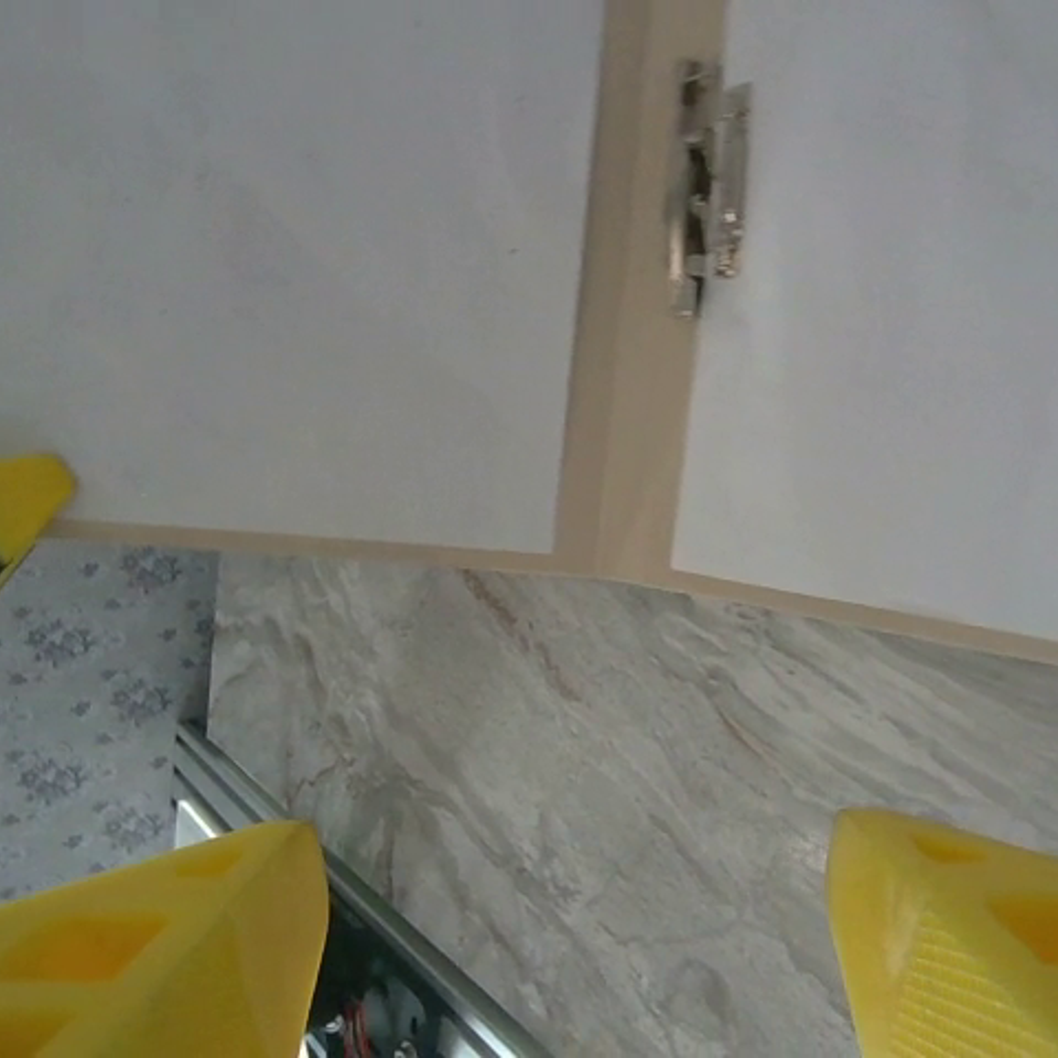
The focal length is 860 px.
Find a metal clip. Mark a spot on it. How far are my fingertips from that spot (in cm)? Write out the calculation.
Where the fingertips would meet: at (576, 855), depth: about 9.3 cm
Metal clip: at (708, 153), depth: about 32.7 cm
Ahead = object depth - fingertip depth = 32.7 - 9.3 = 23.4 cm
Right of the fingertips: about 5.3 cm
Down from the fingertips: about -17.9 cm
Distance = sqrt(ahead^2 + right^2 + down^2) = sqrt(23.4^2 + 5.3^2 + (-17.9)^2) = 29.9 cm
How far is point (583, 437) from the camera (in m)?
0.365
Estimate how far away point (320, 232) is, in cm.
31.6
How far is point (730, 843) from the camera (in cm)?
32.0
